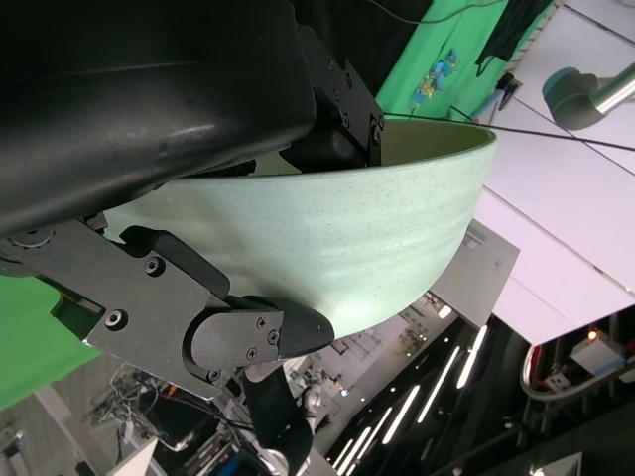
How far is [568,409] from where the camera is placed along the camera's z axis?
13.589ft

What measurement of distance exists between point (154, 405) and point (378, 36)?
9.335 feet

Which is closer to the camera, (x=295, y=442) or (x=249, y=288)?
(x=249, y=288)

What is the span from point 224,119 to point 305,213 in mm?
50

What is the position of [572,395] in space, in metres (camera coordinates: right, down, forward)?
(2.616, 1.633, 4.036)

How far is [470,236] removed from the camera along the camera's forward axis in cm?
134.9

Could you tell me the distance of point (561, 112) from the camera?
3.702 ft

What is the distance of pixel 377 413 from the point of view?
6.085 metres

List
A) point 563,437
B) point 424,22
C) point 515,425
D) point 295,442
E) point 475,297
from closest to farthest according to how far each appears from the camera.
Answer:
point 424,22 < point 475,297 < point 295,442 < point 563,437 < point 515,425

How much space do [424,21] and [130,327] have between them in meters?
0.705

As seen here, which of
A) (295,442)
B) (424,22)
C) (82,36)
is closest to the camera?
(82,36)

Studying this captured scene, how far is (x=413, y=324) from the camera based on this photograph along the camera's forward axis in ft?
20.783

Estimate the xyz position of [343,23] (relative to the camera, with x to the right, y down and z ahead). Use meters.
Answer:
(0.037, -0.393, 0.704)

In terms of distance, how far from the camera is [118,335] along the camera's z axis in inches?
3.05

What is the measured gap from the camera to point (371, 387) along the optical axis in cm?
626.4

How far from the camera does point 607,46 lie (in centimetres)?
137.1

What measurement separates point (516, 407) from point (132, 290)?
5.936 metres

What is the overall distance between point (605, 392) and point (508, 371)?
1.275 m

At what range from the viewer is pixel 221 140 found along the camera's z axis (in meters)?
0.070

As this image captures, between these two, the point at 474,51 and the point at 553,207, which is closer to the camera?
the point at 474,51

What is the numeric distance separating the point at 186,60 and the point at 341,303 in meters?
0.094

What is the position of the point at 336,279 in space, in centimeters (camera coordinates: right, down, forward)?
(0.4, 1.3, 12.7)

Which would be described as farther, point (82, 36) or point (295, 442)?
point (295, 442)
